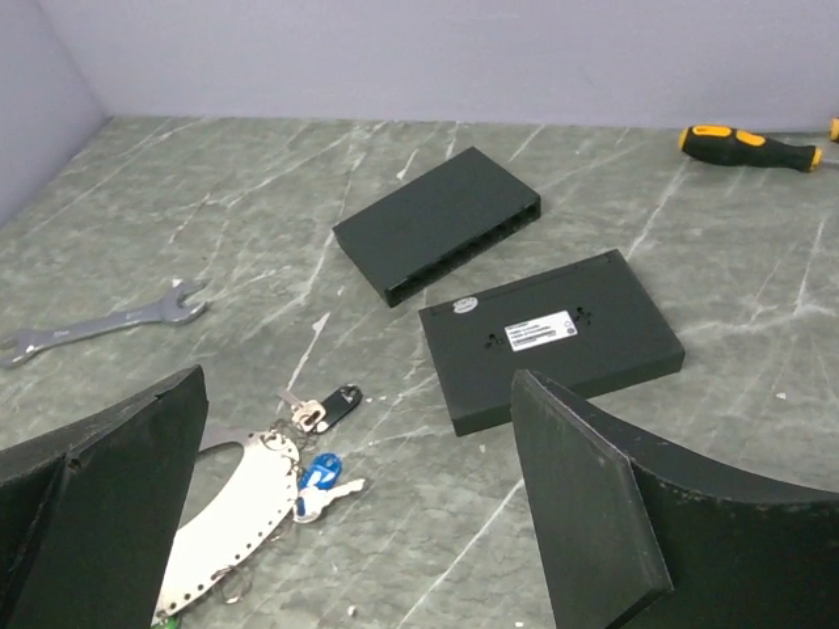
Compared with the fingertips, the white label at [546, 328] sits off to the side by 4.8 in to the right.
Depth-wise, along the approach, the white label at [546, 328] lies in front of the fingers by 6.7 in.
